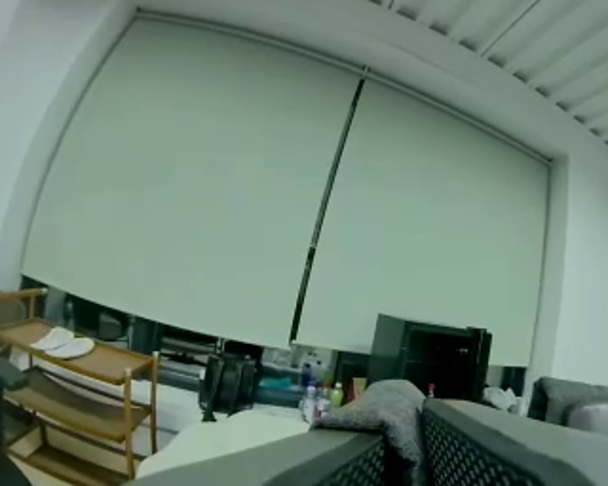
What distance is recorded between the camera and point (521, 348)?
1575 millimetres

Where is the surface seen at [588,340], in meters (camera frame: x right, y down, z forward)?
(2.121, 0.786, 1.401)

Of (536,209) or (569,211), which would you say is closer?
(569,211)

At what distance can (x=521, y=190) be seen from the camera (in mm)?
1747

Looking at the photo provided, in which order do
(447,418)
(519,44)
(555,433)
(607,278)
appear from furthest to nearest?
(607,278), (519,44), (447,418), (555,433)

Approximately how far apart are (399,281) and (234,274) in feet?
3.009

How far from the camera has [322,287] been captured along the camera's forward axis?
1.590 meters

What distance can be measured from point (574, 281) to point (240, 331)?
2.305 metres

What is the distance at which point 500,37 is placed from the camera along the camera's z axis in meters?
1.350

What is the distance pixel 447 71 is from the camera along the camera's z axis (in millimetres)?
1555

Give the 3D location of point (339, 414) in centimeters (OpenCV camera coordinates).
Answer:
(0.9, 6.5, 10.0)

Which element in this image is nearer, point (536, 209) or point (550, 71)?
point (550, 71)

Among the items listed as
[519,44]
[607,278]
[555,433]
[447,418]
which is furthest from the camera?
[607,278]

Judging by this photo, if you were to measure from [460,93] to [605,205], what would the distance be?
5.656 ft

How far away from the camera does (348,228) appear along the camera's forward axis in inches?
64.52

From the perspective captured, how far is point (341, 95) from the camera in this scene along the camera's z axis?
1763mm

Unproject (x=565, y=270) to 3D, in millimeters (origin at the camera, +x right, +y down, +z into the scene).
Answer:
(1836, 189, 1470)

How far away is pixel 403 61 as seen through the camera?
160.8cm

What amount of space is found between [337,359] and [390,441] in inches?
78.42

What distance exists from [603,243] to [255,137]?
2.813 metres

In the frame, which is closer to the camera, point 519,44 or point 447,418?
point 447,418

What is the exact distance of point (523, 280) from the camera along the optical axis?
1.647 metres

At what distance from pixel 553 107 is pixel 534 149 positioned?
1.281 ft
